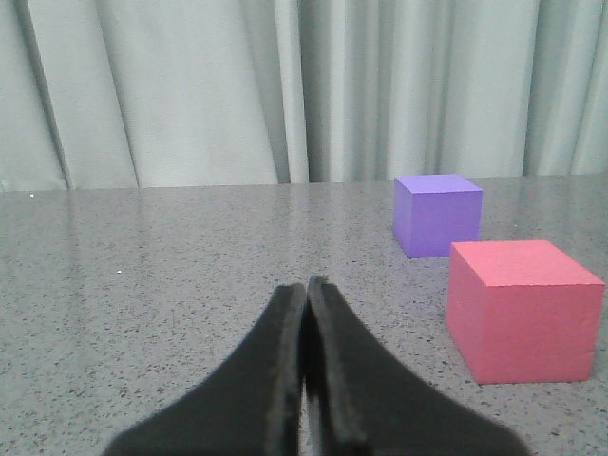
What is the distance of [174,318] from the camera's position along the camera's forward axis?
1.059 ft

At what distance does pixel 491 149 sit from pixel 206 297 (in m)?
0.489

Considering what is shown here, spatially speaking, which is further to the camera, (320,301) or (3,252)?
(3,252)

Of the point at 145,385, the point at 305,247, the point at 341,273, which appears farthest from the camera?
the point at 305,247

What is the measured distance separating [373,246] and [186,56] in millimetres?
365

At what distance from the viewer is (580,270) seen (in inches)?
9.77

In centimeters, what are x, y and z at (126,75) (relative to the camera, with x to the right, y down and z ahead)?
(-23.6, -17.4, 62.3)

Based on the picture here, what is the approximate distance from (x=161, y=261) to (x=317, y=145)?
0.336 meters

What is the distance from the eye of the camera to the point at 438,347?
284 mm

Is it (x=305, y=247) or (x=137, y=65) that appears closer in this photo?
(x=305, y=247)

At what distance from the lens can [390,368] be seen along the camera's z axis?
0.077 meters

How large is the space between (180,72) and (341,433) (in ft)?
2.030

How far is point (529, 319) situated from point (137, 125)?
559 millimetres

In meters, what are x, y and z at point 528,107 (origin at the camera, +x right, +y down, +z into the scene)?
(0.315, -0.140, 0.662)

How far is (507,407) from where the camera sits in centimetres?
23.5

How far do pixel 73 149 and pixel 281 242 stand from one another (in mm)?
364

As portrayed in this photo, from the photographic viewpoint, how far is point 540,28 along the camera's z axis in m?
0.628

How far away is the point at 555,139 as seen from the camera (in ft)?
2.170

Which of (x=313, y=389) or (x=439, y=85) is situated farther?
(x=439, y=85)

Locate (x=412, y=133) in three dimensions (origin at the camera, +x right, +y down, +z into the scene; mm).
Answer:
(152, -104, 659)

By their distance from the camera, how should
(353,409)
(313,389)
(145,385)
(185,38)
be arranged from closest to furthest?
1. (353,409)
2. (313,389)
3. (145,385)
4. (185,38)

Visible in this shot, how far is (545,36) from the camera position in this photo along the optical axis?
2.076 ft

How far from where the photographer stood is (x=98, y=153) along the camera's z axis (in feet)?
2.107
